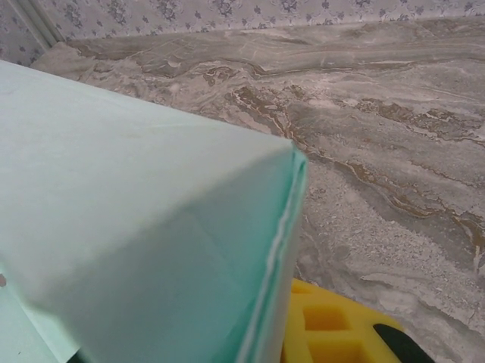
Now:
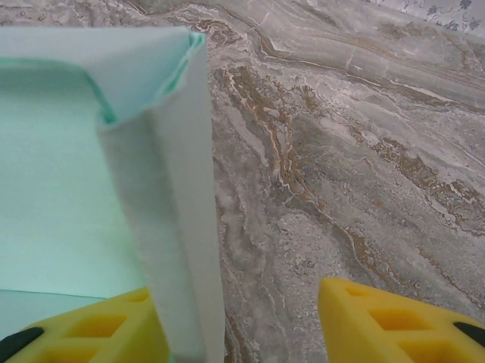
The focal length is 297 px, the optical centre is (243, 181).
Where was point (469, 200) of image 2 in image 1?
[446, 119]
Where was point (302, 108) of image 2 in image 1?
[293, 98]
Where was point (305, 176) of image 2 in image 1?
[305, 138]
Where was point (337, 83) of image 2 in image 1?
[316, 76]
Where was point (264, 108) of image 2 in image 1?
[265, 106]
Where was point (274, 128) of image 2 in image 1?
[275, 116]
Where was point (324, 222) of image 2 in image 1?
[327, 162]
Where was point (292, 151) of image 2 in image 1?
[291, 126]
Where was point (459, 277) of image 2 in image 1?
[451, 172]
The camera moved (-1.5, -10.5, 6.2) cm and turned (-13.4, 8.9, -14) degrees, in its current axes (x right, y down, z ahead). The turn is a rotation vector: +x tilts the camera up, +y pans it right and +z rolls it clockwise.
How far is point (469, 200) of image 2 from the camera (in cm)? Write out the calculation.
Same point in image 1: (446, 119)
Lens distortion: small
With the camera's turn undone = (446, 119) rotated by (13.4, -8.9, 14) degrees = (410, 97)
Shift in y = 97 − 200 = -103 px
Pixels from centre = 97 − 181 = -84 px
Depth = (focal length × move down − pixels from centre × move ahead) / shift = (297 × (-10.5) − (-84) × 6.2) / (-103) = (-3118.5 − (-520.8)) / (-103) = -2597.7 / (-103) = 25.2 cm
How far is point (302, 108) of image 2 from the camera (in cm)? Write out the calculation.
Same point in image 1: (293, 98)
Lens distortion: small
With the camera's turn undone = (293, 98) rotated by (13.4, -8.9, 14) degrees = (278, 30)
Shift in y = 30 − 108 = -78 px
Pixels from centre = 30 − 181 = -151 px
Depth = (focal length × move down − pixels from centre × move ahead) / shift = (297 × (-10.5) − (-151) × 6.2) / (-78) = (-3118.5 − (-936.2)) / (-78) = -2182.3 / (-78) = 28.0 cm
